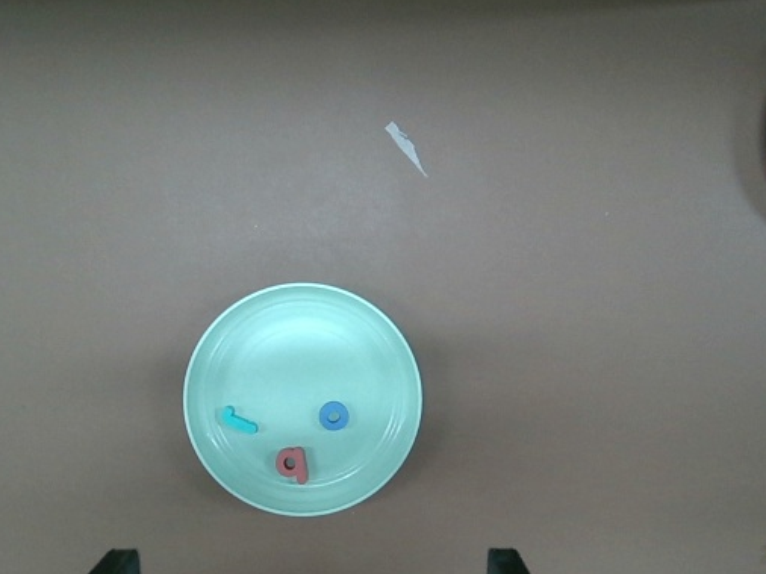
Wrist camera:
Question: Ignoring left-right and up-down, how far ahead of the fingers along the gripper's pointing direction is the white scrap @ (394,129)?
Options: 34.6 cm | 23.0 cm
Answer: 34.6 cm

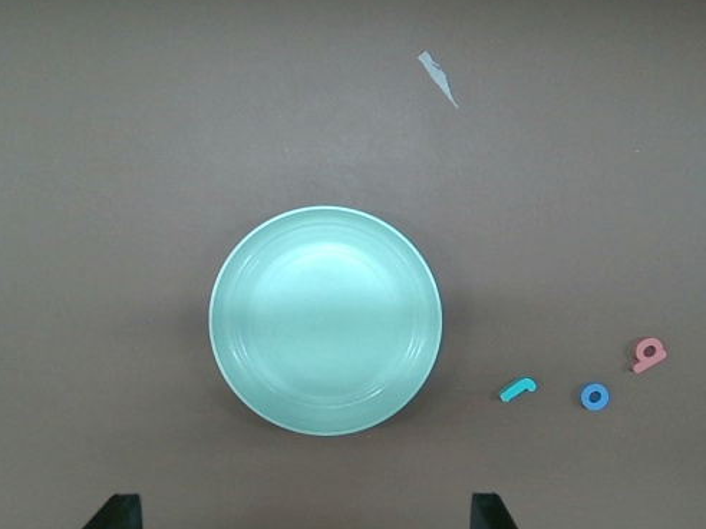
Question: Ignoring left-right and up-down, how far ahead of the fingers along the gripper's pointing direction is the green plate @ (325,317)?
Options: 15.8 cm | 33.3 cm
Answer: 33.3 cm

